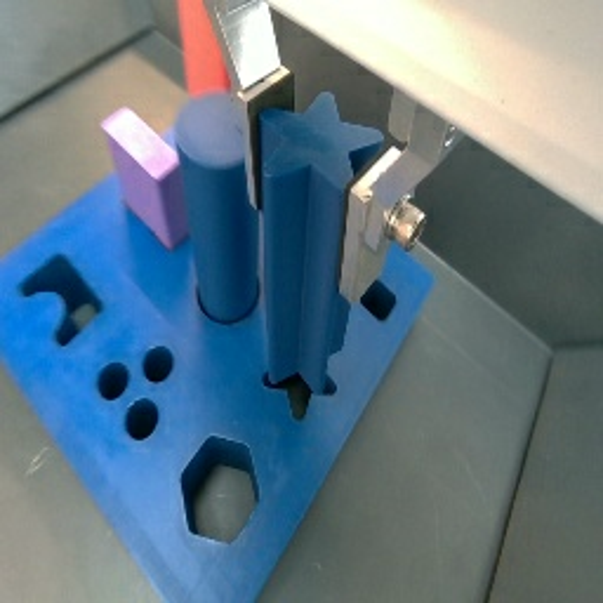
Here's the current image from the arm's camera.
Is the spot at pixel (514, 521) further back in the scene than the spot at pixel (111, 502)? Yes
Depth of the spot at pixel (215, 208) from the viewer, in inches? ~6.9 inches
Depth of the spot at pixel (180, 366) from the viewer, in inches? ~8.9 inches
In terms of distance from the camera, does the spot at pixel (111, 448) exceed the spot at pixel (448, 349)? No
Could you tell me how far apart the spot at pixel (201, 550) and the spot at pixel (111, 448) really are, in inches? ~2.6 inches
